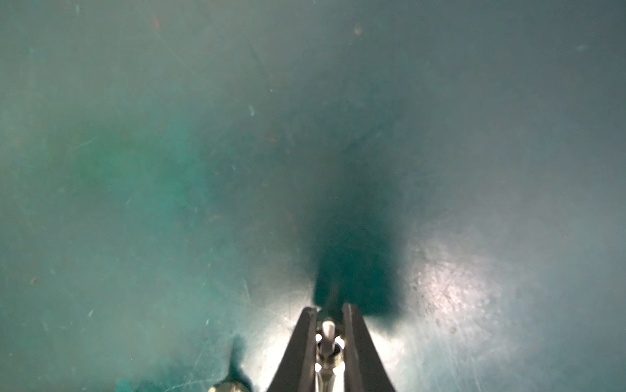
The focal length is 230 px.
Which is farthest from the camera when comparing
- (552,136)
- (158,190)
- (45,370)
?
(45,370)

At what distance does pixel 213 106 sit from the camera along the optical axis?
10.1cm

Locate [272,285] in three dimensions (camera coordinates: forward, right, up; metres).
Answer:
(0.106, -0.018, -0.038)

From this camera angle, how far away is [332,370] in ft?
0.30

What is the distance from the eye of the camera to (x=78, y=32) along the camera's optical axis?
0.354ft

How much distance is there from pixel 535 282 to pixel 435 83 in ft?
0.27

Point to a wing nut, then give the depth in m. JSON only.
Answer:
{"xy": [328, 335], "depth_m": 0.091}

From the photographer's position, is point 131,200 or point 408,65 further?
point 131,200

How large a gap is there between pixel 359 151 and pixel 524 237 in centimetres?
7.1

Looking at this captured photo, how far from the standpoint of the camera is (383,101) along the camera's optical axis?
0.300ft

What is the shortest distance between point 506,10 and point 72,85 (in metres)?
0.19

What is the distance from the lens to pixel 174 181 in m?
0.11

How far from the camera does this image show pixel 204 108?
4.01 inches

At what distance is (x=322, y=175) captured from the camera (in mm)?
98

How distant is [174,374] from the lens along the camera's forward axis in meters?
0.12

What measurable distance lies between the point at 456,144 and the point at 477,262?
0.147 feet

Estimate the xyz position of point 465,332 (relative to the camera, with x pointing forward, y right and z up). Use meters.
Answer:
(0.097, 0.063, -0.053)

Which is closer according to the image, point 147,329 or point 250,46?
point 250,46
